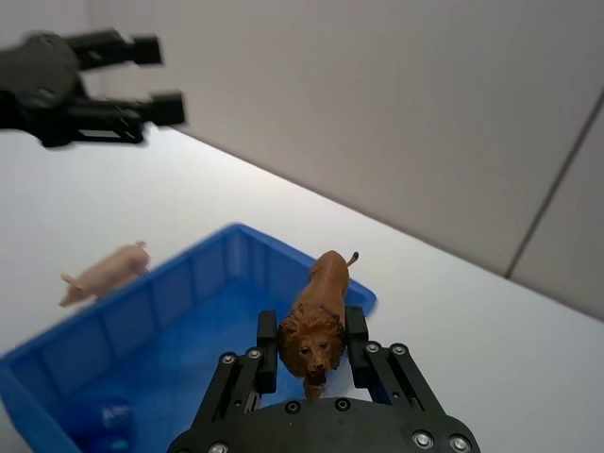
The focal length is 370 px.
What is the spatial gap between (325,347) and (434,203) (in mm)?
397

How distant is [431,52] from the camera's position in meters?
0.432

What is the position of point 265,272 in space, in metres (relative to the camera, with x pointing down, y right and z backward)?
(0.049, -0.037, -0.399)

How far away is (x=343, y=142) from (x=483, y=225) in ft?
0.743

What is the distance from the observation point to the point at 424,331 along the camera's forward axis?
0.394m

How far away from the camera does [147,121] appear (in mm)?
208

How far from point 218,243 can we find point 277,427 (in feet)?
0.961

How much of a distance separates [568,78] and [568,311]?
10.30 inches

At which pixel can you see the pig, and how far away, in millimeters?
(101, 273), 366 millimeters

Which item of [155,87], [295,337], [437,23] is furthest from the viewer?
[155,87]

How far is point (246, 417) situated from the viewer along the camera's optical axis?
109 millimetres

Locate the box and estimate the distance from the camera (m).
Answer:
(152, 293), 0.331 m

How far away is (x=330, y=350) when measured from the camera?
6.17 inches

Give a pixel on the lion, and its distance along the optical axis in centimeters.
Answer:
(316, 316), 16.2 centimeters

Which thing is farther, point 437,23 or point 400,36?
point 400,36

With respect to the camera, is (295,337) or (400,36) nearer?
(295,337)

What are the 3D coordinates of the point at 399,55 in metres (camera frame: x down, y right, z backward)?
(-0.212, 0.123, -0.457)

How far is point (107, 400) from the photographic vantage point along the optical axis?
0.262 metres

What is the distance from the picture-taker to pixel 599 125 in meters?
0.361

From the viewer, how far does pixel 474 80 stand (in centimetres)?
41.5
